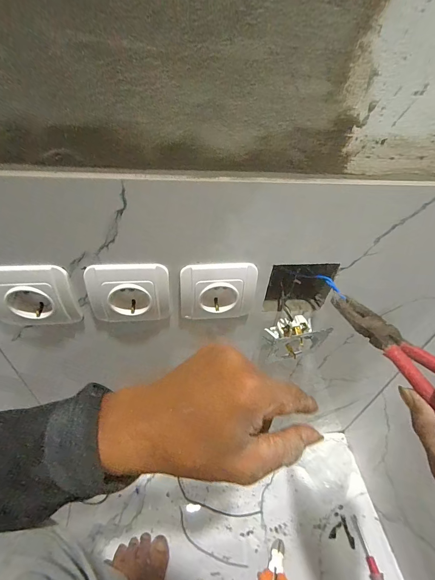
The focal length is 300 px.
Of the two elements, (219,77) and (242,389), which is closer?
(242,389)

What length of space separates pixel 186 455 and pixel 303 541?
55.7 cm

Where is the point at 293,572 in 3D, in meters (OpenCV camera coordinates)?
(0.132, 0.494, 0.529)

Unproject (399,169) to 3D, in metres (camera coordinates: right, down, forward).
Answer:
(0.165, -0.110, 0.275)

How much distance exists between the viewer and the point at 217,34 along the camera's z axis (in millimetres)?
191

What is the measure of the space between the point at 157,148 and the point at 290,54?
0.364 ft

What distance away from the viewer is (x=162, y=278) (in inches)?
11.76

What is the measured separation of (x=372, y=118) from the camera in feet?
0.783

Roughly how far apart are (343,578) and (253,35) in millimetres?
773

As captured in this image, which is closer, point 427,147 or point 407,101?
point 407,101

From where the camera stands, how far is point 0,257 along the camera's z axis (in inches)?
12.25

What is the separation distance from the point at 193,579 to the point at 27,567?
0.445 meters

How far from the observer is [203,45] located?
0.193 meters

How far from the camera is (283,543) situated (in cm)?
55.3

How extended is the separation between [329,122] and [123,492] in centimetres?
71.0

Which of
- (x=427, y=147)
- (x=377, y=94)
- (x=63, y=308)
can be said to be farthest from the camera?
(x=63, y=308)

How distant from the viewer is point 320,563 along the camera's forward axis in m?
0.542

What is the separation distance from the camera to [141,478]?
61.6cm

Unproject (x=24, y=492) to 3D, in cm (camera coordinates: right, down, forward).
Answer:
(-15.2, 15.9, 23.7)

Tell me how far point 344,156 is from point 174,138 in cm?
14.4

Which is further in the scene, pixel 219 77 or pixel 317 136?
pixel 317 136

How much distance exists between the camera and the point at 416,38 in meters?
0.206

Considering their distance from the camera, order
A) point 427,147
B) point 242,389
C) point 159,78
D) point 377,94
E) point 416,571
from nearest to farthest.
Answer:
1. point 242,389
2. point 159,78
3. point 377,94
4. point 427,147
5. point 416,571
